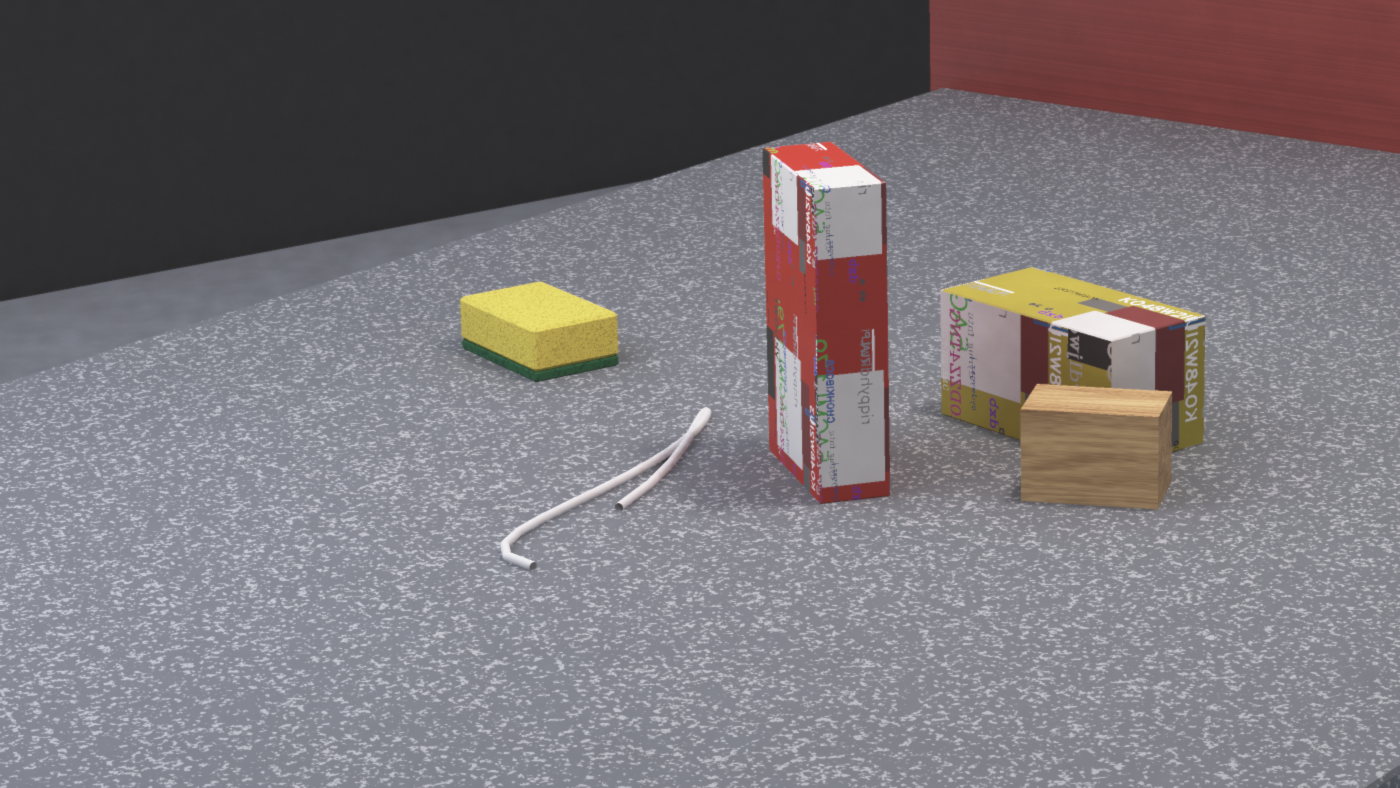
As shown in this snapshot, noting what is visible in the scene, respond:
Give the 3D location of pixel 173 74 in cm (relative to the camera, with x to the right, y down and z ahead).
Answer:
(-76.2, -46.2, 534.4)

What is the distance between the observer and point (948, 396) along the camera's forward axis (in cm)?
205.9

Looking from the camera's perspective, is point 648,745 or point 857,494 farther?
point 857,494

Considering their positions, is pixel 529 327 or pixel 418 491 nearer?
pixel 418 491

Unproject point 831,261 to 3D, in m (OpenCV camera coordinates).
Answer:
(0.067, -0.068, 1.889)

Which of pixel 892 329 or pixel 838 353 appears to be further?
pixel 892 329

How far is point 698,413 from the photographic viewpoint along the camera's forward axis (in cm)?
206.7

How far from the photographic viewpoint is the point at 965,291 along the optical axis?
2.040 m

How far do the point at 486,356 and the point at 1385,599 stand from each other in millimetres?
633

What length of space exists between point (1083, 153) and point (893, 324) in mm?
453

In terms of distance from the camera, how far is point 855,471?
6.316 ft

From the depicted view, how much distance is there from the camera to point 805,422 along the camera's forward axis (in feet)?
6.350

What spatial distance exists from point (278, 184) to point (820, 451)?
364.8 centimetres

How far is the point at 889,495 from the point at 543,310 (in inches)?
12.73

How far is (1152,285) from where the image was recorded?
2.309m

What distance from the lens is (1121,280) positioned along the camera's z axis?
232.2cm

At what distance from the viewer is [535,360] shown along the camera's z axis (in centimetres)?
214.3
